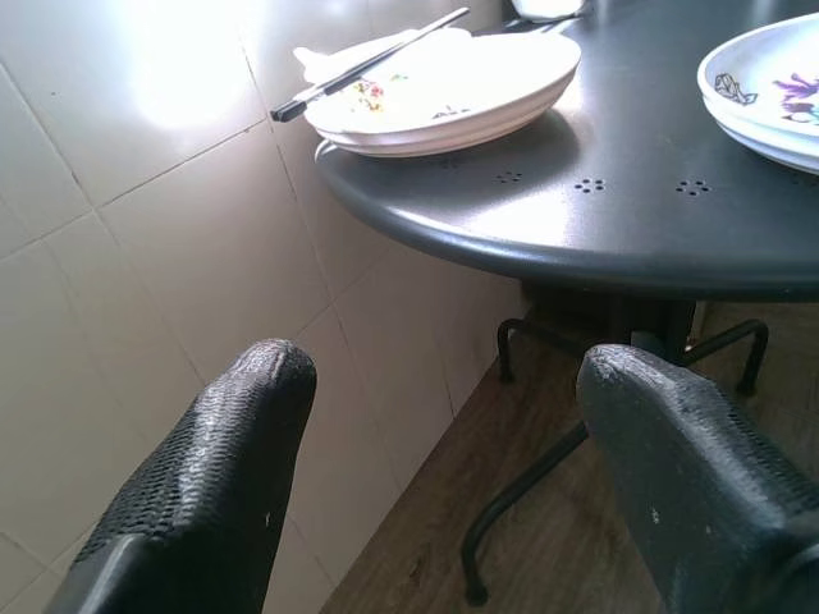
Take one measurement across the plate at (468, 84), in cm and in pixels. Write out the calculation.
Real size ≈ 19.8 cm
Endpoints: (325, 138), (576, 44)
Size in pixels = √((576 − 325)² + (138 − 44)²) = 268 px
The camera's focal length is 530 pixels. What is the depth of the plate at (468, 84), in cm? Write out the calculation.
Distance = focal length × real size / size in pixels = 530 × 19.8 / 268 = 39.2 cm
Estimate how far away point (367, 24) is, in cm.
62.6
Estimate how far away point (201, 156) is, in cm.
48.6
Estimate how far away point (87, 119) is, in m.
0.40
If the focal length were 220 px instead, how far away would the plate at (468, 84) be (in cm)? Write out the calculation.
Distance = focal length × real size / size in pixels = 220 × 19.8 / 268 = 16.3 cm
